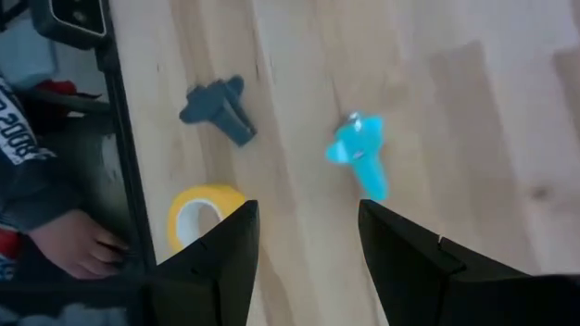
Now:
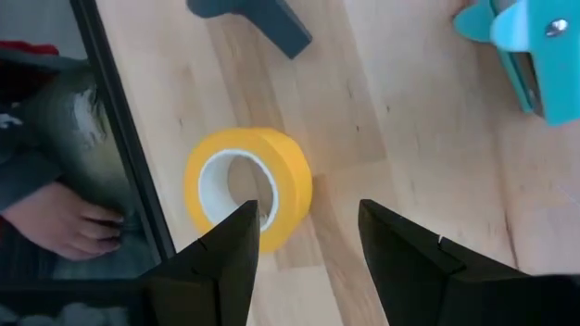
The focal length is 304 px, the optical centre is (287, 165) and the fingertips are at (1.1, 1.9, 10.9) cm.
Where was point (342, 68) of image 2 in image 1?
[273, 154]
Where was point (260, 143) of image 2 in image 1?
[219, 195]
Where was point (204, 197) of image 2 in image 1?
[180, 234]
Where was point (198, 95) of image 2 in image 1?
[184, 161]
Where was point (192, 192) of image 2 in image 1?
[172, 229]
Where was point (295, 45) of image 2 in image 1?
[242, 142]
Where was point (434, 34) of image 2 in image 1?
[326, 138]
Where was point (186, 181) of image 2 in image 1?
[169, 221]
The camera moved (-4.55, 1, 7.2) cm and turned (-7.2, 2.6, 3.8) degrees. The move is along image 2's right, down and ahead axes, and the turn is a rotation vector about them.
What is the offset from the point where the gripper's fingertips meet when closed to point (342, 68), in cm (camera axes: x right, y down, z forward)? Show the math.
Same point in image 1: (273, 154)
Lens distortion: small
Without the rotation = (273, 154) rotated by (7.2, -2.6, -3.8) degrees = (257, 117)
Disparity in x = 257 − 342 = -85 px
Pixels from centre = 257 − 287 = -30 px
Depth = (focal length × move right − pixels from centre × move ahead) / disparity = (304 × (-4.55) − (-30) × 7.2) / (-85) = (-1383.2 − (-216)) / (-85) = -1167.2 / (-85) = 13.7 cm
Right of the camera = (x − centre x) × depth / focal length = (342 − 287) × 13.7 / 304 = 2.5 cm
Down from the camera = (y − centre y) × depth / focal length = (68 − 165) × 13.7 / 304 = -4.4 cm
Offset = (right, down, depth) − fingertips = (2.5, -4.4, 13.7) − (1.1, 1.9, 10.9) = (1.4, -6.3, 2.8) cm
Between the fingers? no
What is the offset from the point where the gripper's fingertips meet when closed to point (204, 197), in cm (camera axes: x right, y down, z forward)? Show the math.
Same point in image 1: (180, 234)
Lens distortion: small
Without the rotation = (180, 234) rotated by (7.2, -2.6, -3.8) degrees = (170, 203)
Disparity in x = 170 − 204 = -34 px
Pixels from centre = 170 − 287 = -117 px
Depth = (focal length × move right − pixels from centre × move ahead) / disparity = (304 × (-4.55) − (-117) × 7.2) / (-34) = (-1383.2 − (-842.4)) / (-34) = -540.8 / (-34) = 15.9 cm
Right of the camera = (x − centre x) × depth / focal length = (204 − 287) × 15.9 / 304 = -4.3 cm
Down from the camera = (y − centre y) × depth / focal length = (197 − 165) × 15.9 / 304 = 1.7 cm
Offset = (right, down, depth) − fingertips = (-4.3, 1.7, 15.9) − (1.1, 1.9, 10.9) = (-5.4, -0.2, 5.0) cm
Between the fingers? no
